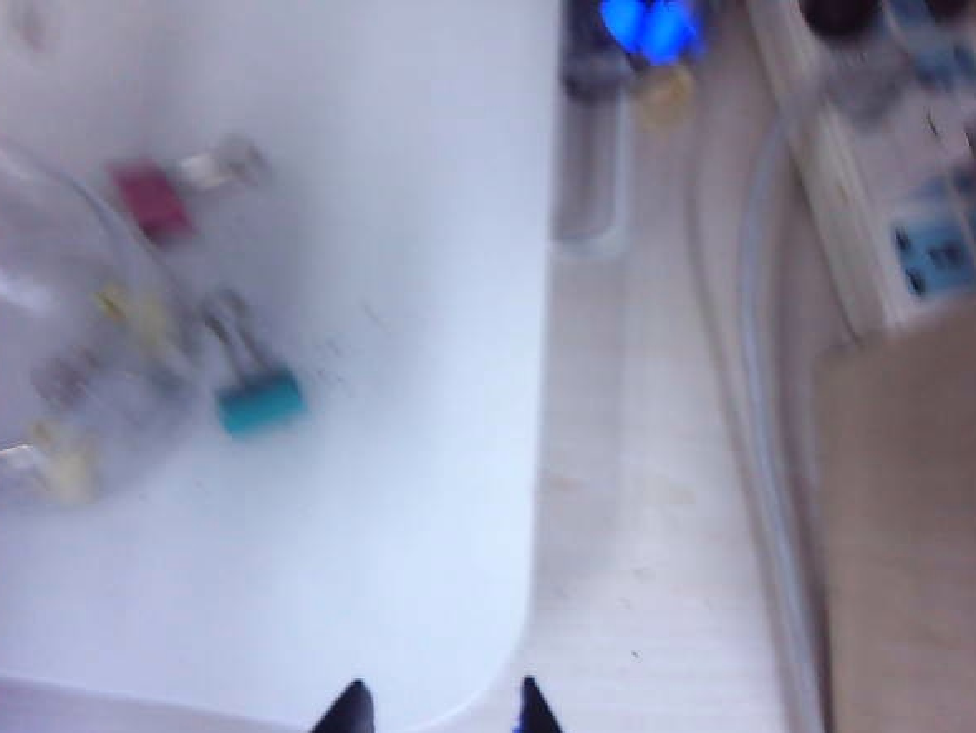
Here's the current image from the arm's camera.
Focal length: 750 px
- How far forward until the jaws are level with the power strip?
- ~27.2 cm
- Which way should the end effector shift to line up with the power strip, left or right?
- right
